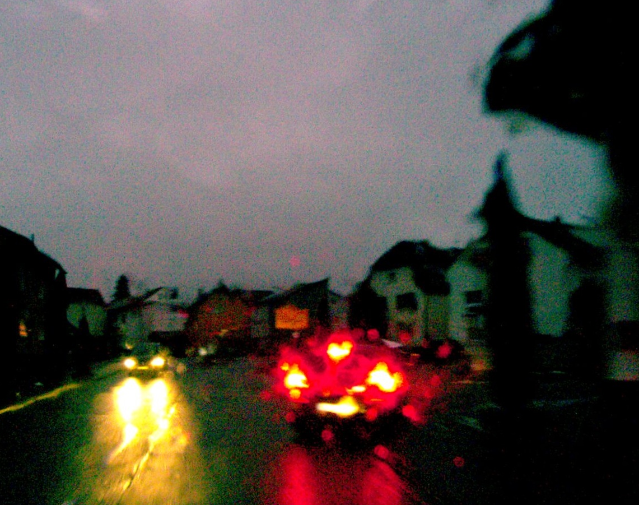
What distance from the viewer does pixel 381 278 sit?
52.4m

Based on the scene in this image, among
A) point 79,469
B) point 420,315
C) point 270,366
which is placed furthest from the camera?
point 420,315

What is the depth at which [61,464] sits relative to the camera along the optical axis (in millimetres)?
6447

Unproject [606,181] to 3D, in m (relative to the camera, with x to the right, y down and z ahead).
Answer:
(3.58, -0.83, 7.56)

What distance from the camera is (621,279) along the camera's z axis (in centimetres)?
712

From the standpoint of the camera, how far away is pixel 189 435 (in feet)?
27.7

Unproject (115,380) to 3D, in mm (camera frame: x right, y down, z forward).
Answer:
(-9946, 5992, 24784)

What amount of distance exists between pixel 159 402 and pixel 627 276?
420 inches

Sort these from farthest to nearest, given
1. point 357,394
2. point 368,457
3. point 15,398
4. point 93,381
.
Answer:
point 93,381
point 15,398
point 357,394
point 368,457

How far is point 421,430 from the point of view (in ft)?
28.5

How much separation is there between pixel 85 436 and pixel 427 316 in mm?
41489

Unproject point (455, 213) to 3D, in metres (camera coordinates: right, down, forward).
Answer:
(2.23, -0.61, 9.75)

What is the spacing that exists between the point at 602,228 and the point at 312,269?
2525 cm

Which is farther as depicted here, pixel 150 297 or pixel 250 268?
pixel 150 297

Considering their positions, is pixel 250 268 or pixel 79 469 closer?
pixel 79 469

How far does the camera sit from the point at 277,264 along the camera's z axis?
3222 centimetres

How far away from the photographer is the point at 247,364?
36.8 meters

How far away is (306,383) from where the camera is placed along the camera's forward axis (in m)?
8.43

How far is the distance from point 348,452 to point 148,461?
2.77 metres

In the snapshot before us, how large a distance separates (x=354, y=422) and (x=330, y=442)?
0.48 m

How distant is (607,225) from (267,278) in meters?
25.8

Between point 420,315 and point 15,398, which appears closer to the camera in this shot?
point 15,398

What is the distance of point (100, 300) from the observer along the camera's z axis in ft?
173
